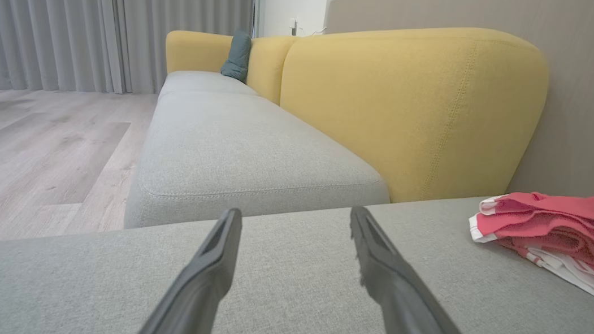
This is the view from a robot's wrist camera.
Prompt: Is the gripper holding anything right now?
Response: No, there is nothing between its fingers.

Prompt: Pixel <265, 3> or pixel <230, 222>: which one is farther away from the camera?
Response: Pixel <265, 3>.

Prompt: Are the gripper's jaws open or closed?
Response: They are open.

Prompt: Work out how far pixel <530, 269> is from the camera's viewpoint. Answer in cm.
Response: Approximately 29.6 centimeters.

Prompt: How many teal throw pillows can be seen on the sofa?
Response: There is one teal pillow, at the far end of the sofa.

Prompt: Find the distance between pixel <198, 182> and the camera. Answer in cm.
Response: Approximately 50.3 centimeters.

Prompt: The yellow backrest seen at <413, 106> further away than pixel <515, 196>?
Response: Yes.

